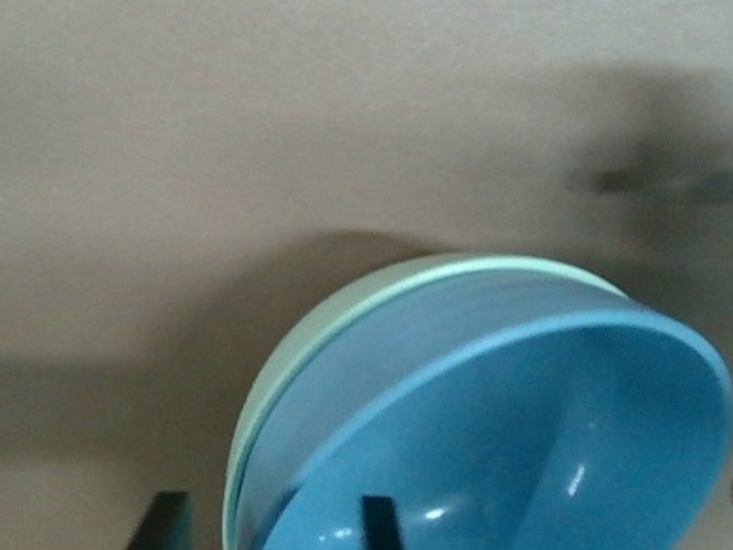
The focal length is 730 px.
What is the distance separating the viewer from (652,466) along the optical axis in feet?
0.713

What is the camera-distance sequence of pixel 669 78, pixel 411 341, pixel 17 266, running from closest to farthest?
pixel 411 341 → pixel 17 266 → pixel 669 78

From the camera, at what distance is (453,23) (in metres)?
0.205

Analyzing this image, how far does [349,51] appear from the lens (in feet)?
0.658

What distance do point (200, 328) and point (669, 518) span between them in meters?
0.148

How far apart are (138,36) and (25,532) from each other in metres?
0.157

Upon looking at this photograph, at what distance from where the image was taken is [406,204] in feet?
0.718

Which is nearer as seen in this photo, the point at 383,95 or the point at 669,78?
the point at 383,95

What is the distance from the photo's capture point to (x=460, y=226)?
0.225 metres

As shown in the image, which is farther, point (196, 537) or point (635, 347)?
point (196, 537)

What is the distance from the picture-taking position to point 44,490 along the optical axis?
0.725ft

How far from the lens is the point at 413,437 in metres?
0.229

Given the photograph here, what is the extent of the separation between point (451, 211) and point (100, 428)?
126 mm

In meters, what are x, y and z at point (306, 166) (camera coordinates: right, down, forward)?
(-0.017, -0.031, 0.208)

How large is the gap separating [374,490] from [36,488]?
10.6 cm

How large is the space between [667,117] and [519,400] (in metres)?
0.099

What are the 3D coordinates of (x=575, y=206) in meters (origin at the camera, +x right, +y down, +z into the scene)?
(0.065, -0.021, 0.233)

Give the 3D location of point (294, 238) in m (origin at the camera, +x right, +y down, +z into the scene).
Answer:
(-0.021, -0.011, 0.214)

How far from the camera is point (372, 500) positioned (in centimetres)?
15.5

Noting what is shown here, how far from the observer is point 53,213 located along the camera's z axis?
19.5 centimetres

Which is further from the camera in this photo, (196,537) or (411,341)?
(196,537)

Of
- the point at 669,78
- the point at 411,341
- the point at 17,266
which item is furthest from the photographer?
the point at 669,78

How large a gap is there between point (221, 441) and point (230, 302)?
4.7cm
